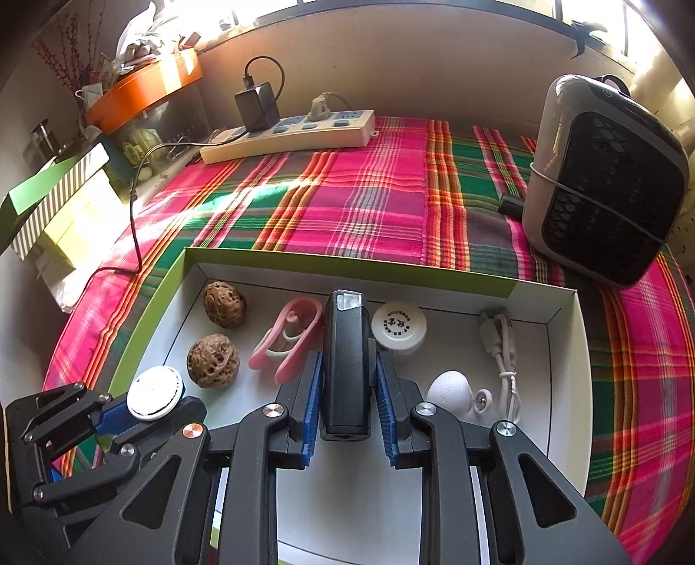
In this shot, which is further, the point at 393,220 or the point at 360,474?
the point at 393,220

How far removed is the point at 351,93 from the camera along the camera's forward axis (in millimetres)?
358

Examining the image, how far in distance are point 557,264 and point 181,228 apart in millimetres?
341

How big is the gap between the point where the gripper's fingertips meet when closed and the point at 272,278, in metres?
0.071

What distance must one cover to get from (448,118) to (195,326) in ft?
1.442

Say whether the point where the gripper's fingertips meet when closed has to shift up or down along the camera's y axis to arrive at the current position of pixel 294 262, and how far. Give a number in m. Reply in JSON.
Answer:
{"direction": "up", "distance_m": 0.052}

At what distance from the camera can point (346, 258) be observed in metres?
0.130

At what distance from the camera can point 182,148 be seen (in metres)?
0.406

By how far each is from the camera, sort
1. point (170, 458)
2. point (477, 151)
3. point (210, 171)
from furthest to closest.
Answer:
point (210, 171), point (477, 151), point (170, 458)

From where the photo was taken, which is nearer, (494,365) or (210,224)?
(494,365)

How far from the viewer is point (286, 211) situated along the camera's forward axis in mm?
219

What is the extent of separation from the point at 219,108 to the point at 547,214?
1.946ft

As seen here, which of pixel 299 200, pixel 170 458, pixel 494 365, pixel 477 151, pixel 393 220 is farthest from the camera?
pixel 477 151

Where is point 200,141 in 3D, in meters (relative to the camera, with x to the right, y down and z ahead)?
(-0.304, -0.316, 0.438)

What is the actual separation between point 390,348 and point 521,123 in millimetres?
423

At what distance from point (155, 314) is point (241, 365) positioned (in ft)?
0.222

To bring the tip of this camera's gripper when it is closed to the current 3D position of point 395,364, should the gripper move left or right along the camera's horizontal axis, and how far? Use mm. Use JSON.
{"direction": "right", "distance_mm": 25}

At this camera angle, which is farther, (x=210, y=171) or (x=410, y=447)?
(x=210, y=171)

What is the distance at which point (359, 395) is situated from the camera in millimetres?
97

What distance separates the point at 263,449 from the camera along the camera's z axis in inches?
2.41

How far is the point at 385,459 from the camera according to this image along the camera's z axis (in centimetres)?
10.6

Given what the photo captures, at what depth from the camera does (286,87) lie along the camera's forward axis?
37.2 cm

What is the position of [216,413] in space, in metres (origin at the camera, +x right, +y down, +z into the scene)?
(-0.073, 0.068, 0.127)

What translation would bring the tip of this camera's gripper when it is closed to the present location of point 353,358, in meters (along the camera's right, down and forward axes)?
(0.002, -0.010, -0.023)

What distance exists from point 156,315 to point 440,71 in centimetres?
45.9

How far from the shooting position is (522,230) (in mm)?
170

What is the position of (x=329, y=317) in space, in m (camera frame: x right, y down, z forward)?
(-0.007, 0.011, 0.118)
